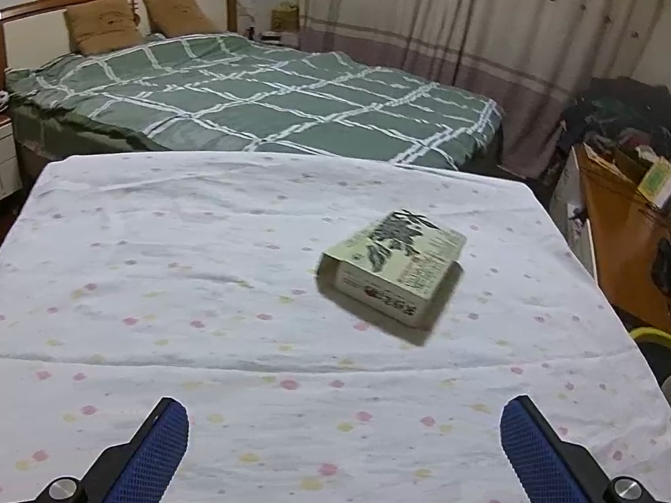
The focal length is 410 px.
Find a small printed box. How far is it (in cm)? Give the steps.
Location: (393, 266)
Opposite edges: (348, 238), (443, 285)
Apparent size = √((443 - 348)² + (285 - 238)²) = 106 px
True size ≈ 8.4 cm
Distance = focal length · true size / apparent size = 410 · 8.4 / 106 = 32.5 cm
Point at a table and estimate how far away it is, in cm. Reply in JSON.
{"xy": [225, 283], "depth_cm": 30.8}
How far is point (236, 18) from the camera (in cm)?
254.2
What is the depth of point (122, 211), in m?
0.36
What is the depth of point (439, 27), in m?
2.49
